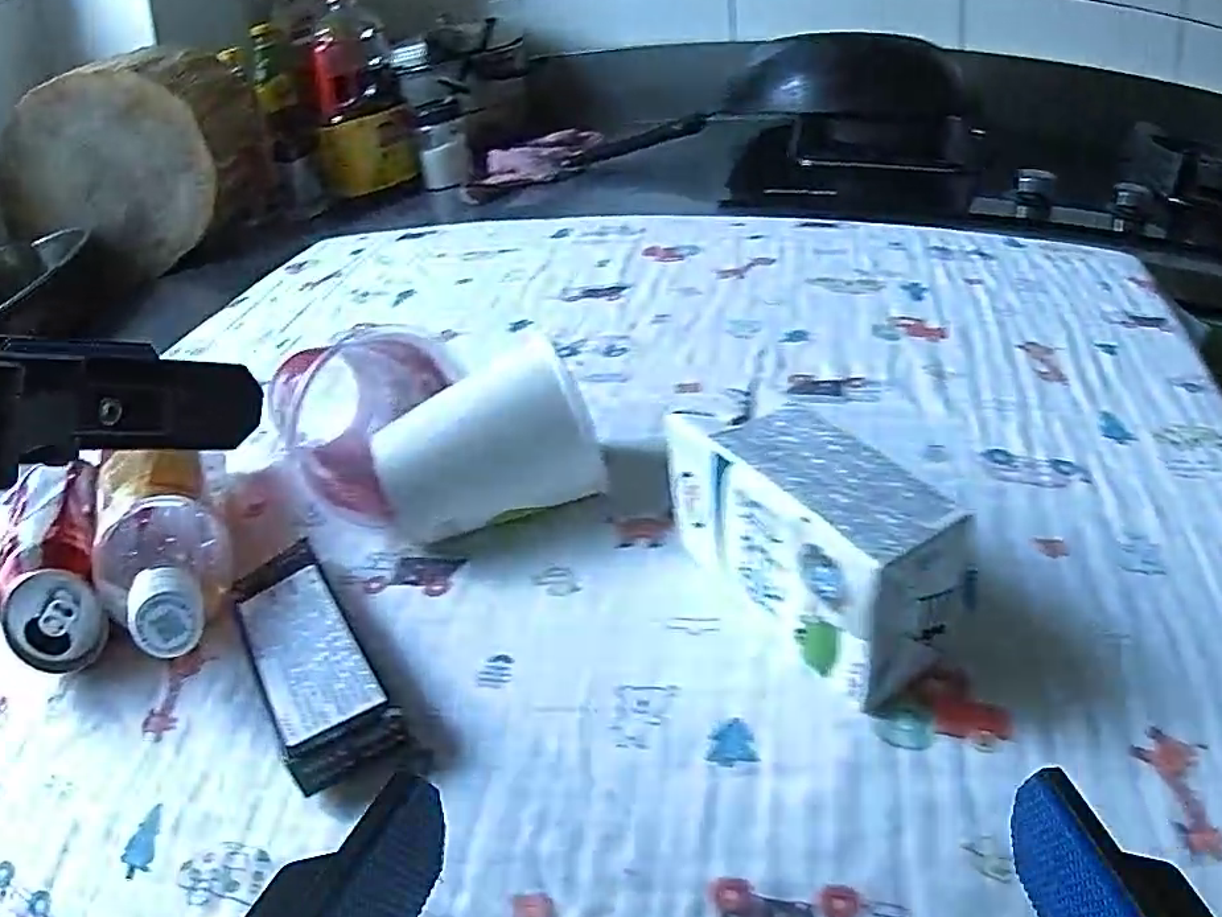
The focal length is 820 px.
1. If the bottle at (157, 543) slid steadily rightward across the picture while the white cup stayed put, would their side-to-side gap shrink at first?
yes
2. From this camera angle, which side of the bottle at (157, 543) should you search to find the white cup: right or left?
right
